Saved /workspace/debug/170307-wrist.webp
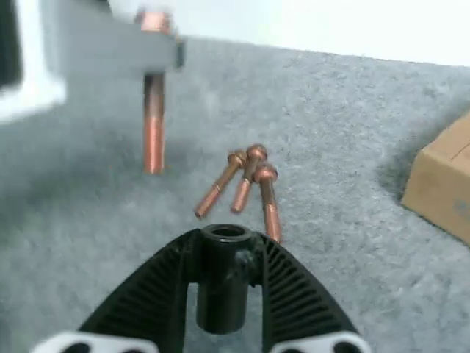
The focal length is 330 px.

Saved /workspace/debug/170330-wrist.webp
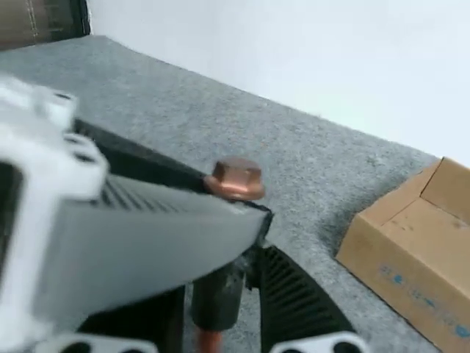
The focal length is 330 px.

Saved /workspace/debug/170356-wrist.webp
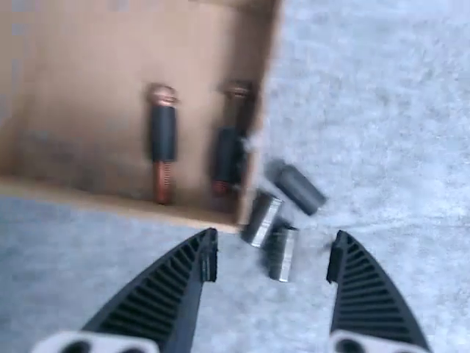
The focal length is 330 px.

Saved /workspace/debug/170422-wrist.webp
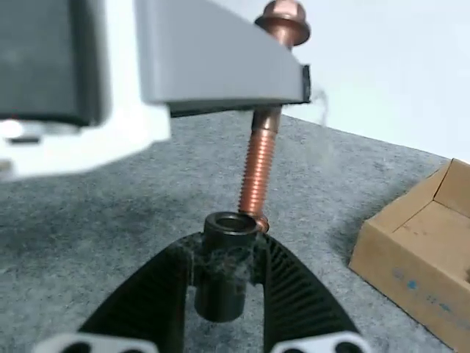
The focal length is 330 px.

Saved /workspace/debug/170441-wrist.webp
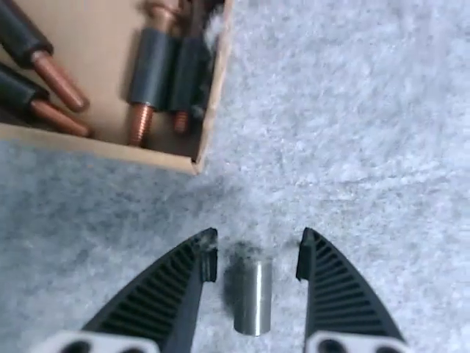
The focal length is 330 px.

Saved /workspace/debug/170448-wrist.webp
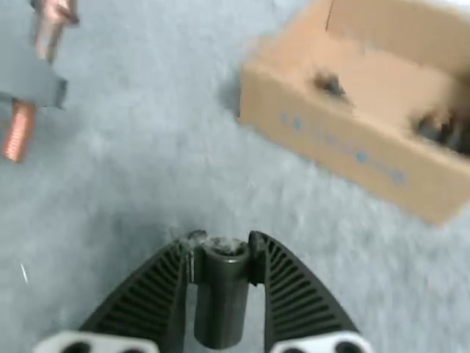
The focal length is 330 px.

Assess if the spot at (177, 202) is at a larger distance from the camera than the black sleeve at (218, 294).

yes

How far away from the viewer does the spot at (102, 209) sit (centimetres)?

~20.7 centimeters

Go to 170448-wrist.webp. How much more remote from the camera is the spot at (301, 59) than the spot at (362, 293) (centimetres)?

~11.1 centimeters

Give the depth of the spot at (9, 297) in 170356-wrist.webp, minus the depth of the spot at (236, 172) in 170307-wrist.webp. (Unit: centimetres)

-8.1 centimeters

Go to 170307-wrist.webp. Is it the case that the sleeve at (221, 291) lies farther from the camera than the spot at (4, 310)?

no

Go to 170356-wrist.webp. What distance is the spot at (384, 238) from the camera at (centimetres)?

~22.7 centimeters

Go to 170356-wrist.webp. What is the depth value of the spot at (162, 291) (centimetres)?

~9.3 centimeters

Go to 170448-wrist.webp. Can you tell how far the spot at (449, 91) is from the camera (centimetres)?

~27.5 centimeters

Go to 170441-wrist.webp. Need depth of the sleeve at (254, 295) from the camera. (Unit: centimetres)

~15.0 centimeters

